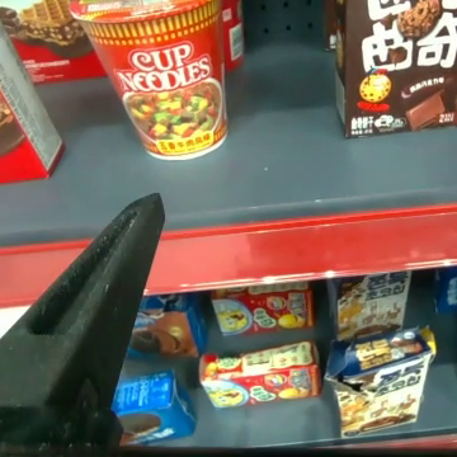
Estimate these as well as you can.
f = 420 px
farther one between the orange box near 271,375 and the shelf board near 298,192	the orange box
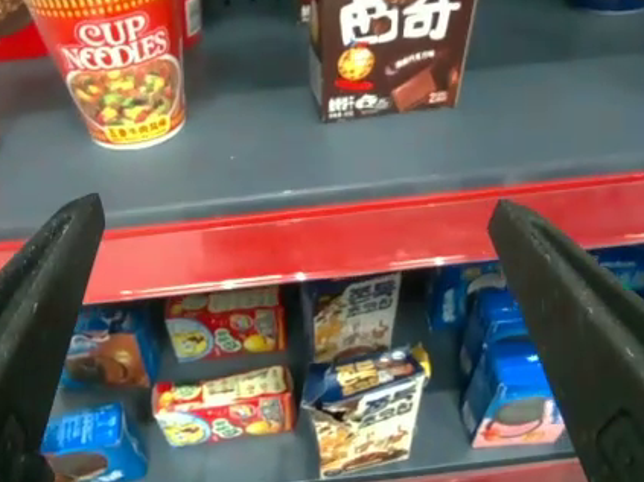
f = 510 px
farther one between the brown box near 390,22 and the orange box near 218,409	the orange box
